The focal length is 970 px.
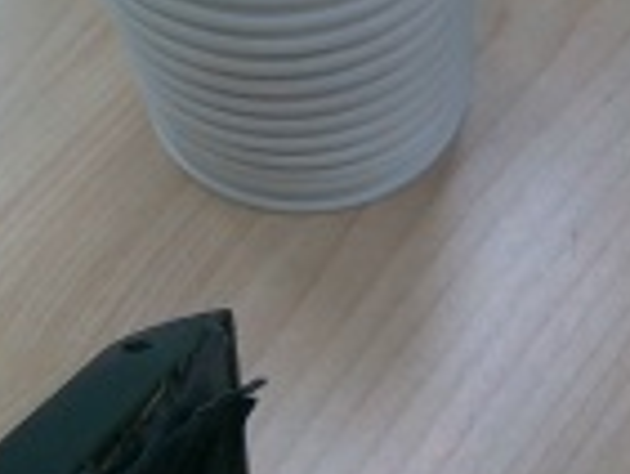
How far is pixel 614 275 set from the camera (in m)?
0.198

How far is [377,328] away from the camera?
0.197 metres

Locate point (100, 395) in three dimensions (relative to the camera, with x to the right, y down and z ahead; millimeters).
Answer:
(-17, 13, 85)

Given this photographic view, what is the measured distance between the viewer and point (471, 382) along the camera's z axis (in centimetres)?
18.8

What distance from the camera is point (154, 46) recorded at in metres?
0.187

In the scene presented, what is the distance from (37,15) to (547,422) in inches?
6.06

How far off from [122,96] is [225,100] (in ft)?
0.178

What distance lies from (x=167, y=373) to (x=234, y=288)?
0.118 m

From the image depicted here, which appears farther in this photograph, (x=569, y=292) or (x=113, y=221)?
(x=113, y=221)

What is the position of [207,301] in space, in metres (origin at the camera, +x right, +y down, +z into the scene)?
(-0.021, 0.014, 0.206)

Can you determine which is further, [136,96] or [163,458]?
[136,96]

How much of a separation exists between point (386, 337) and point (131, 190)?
65mm

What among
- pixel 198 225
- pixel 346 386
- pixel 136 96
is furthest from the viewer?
pixel 136 96

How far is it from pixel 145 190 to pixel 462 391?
0.082 m

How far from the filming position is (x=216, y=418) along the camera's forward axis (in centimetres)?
9.3

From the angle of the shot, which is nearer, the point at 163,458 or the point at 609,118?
the point at 163,458

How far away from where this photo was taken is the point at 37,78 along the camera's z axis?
24.1cm

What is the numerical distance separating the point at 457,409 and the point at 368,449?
19 millimetres

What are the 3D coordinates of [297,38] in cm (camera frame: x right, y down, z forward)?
(-0.2, -3.3, 17.2)

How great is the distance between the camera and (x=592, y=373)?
7.34 inches

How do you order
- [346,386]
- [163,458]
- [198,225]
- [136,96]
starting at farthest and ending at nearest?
[136,96]
[198,225]
[346,386]
[163,458]

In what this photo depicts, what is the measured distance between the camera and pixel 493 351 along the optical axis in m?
0.191

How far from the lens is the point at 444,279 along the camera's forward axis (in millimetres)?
201
